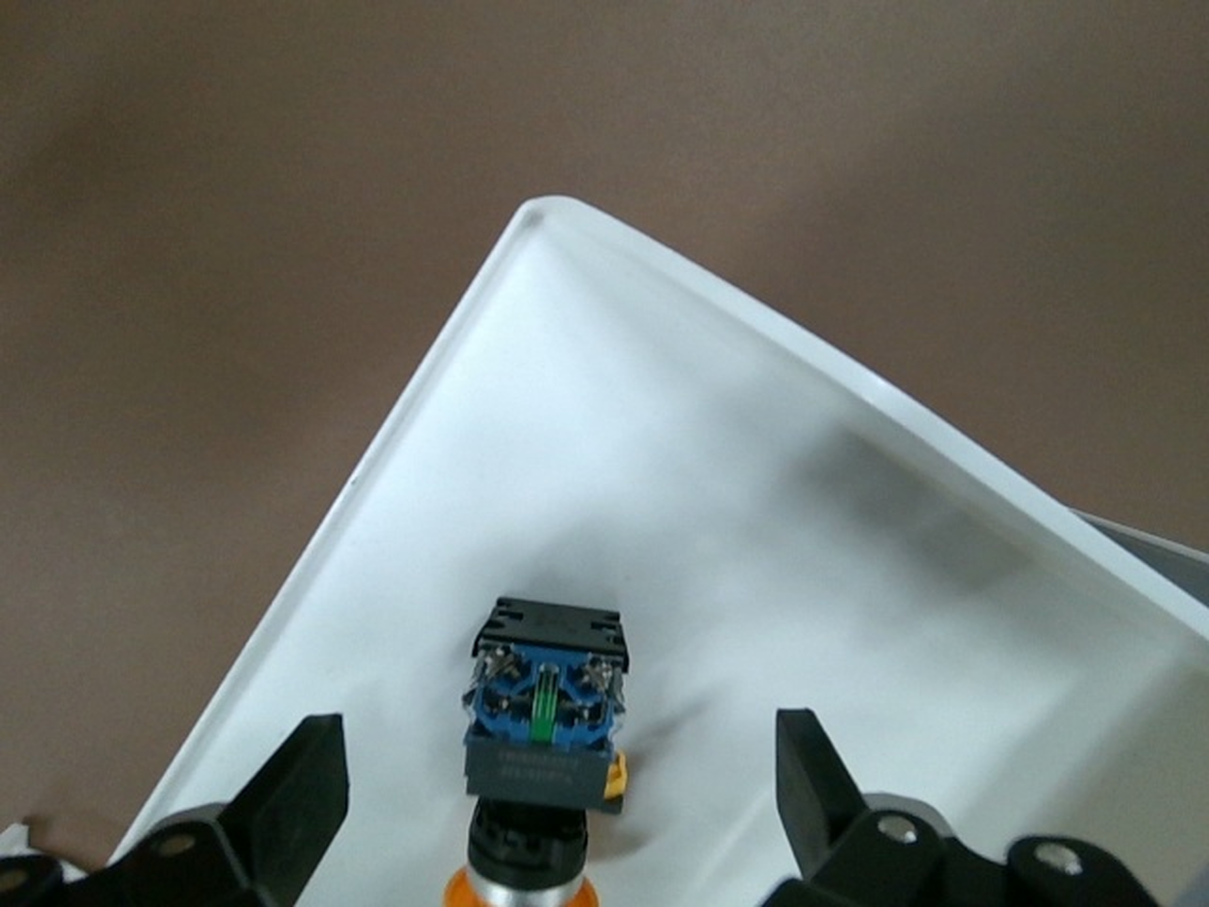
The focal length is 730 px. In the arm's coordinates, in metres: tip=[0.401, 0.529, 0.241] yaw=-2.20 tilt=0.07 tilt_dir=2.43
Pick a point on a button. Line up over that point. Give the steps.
Button: at (552, 766)
Spot straight below the gripper: (561, 722)
Error right in the image ~ -0.001 m
Error up in the image ~ -0.008 m
Image right, in the arm's axes = (cos(yaw), sin(yaw)) = (cos(-2.20), sin(-2.20)) = (-0.589, -0.808)
Image up, in the arm's axes = (-sin(yaw), cos(yaw)) = (0.808, -0.589)
Move = error right * image right + error up * image up = -0.001 * (-0.589, -0.808) + (-0.008) * (0.808, -0.589) = (-0.006, 0.006) m
Goal = tip + move = (0.401, 0.529) + (-0.006, 0.006) = (0.395, 0.535) m
Distance to move = sqrt((-0.006)**2 + 0.006**2) = 0.008 m
Lined up to begin with (within 0.02 m)? 0.008 < 0.02, so yes
